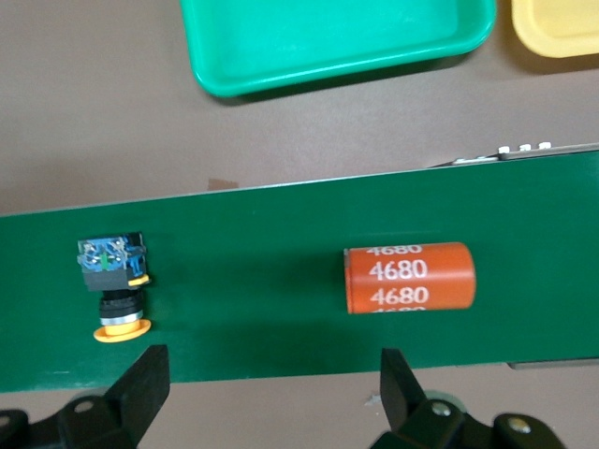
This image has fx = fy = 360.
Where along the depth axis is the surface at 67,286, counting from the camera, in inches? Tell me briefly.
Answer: Depth: 11.4 inches.
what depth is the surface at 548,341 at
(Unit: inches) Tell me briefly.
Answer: I'd say 10.4 inches.
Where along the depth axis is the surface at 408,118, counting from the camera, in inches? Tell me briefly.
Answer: The depth is 12.6 inches.
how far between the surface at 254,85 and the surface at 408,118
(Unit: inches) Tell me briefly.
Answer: Just about 5.4 inches.
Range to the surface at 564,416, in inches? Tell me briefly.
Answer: It's 13.3 inches away.
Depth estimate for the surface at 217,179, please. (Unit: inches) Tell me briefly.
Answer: 13.5 inches, roughly.
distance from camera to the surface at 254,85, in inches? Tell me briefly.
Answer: Roughly 12.1 inches from the viewpoint.
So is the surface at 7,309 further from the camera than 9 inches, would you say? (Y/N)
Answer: Y.
